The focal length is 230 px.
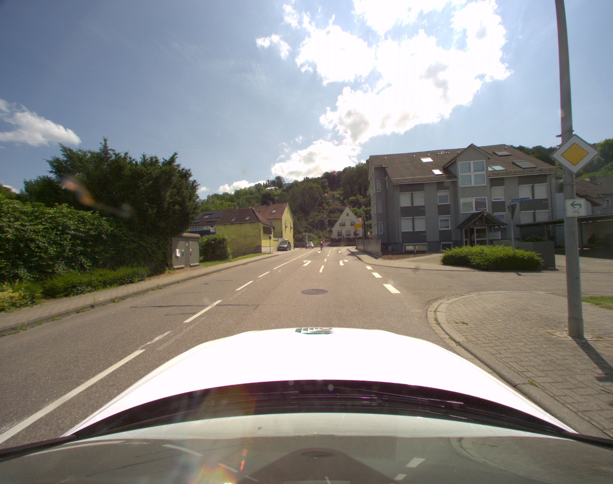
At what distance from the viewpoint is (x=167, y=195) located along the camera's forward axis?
1117 centimetres

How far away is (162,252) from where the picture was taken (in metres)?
12.4

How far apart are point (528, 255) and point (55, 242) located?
1808cm

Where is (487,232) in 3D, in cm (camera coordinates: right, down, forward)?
(1744, -76, 2261)

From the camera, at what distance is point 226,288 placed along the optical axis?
8.11m

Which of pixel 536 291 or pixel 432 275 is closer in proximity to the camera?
pixel 536 291

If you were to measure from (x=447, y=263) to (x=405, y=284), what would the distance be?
270 inches

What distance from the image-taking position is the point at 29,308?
614 centimetres

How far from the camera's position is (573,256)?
14.1 meters

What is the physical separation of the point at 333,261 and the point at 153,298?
12732 mm

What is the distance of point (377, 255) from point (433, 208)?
9.45m

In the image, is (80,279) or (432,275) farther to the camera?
(432,275)

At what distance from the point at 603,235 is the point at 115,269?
32744 mm

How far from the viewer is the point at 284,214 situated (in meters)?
46.3

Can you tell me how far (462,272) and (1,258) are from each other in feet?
50.9

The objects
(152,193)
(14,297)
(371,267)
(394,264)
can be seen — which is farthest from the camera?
(394,264)

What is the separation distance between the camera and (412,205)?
948 inches

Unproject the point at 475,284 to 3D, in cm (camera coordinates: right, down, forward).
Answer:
(539, 143, 749)

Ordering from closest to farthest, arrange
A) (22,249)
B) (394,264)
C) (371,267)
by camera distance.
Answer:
(22,249), (371,267), (394,264)

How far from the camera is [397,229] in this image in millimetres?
24321

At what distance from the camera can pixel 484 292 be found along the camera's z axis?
20.9 feet

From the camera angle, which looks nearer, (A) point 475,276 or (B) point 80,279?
(B) point 80,279

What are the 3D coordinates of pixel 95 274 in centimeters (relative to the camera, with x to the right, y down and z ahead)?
(-799, 123, 851)
